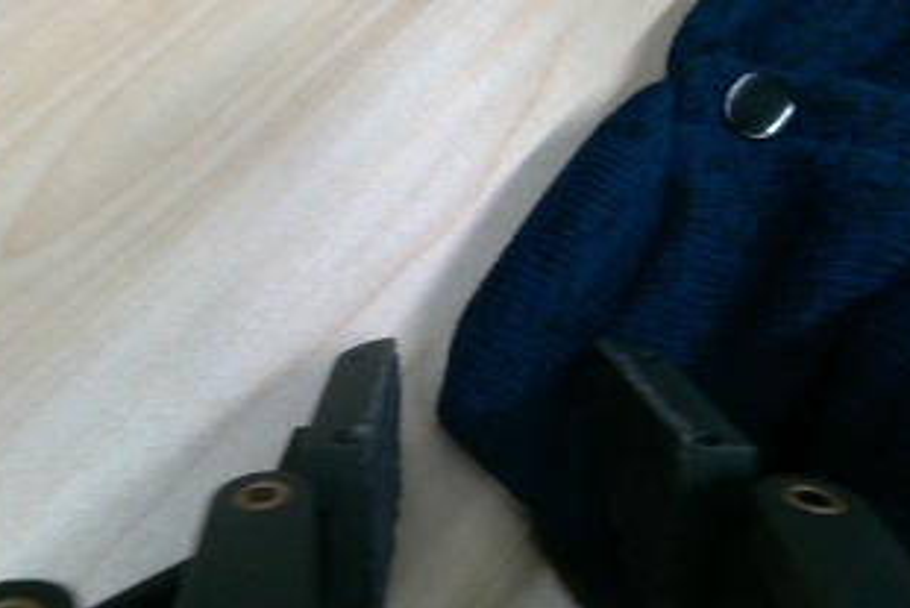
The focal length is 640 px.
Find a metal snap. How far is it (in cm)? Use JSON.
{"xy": [761, 101], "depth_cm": 10.3}
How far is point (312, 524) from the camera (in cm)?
6.4
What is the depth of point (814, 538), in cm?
6.1
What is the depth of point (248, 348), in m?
0.114
